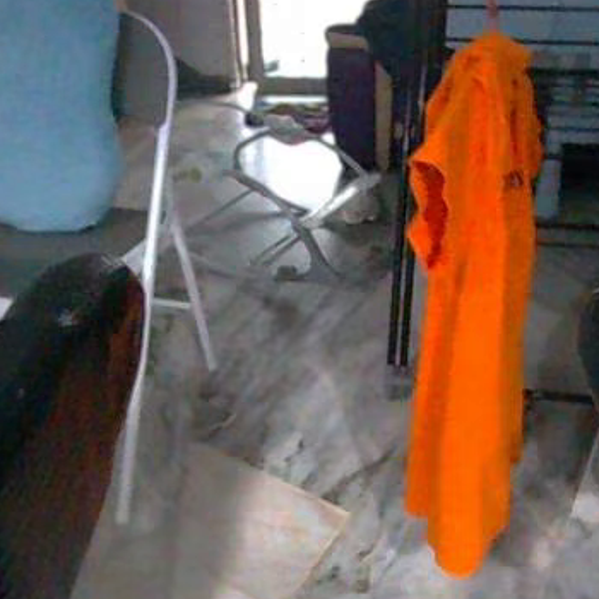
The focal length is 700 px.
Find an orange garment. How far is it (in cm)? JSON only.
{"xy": [476, 161], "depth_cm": 71.0}
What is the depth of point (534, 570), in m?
1.009
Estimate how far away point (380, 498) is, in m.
1.128
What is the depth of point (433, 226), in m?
0.735
